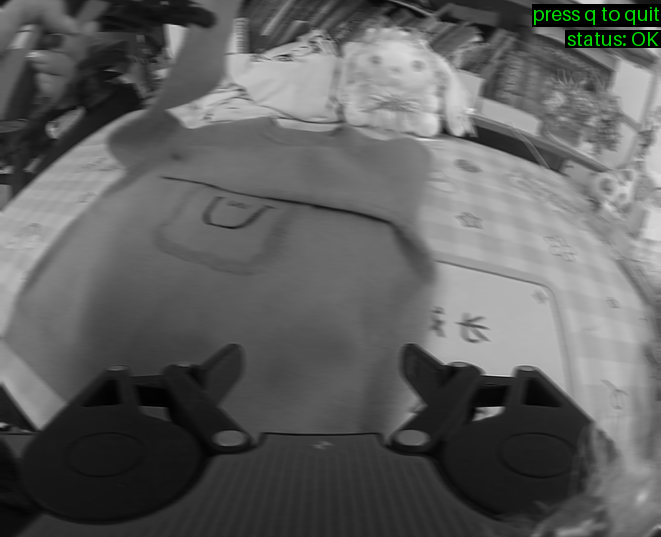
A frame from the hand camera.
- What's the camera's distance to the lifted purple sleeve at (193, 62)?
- 202 millimetres
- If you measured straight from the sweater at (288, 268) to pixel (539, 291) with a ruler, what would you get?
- 231 millimetres
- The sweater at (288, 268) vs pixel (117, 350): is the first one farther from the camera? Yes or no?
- yes
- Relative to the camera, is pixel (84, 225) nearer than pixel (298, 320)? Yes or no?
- no
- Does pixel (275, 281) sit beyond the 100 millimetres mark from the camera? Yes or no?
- yes
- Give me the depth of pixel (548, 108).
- 389 millimetres
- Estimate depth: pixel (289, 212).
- 281 millimetres
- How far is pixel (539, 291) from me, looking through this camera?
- 235 millimetres
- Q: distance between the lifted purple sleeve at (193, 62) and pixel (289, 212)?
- 168 millimetres
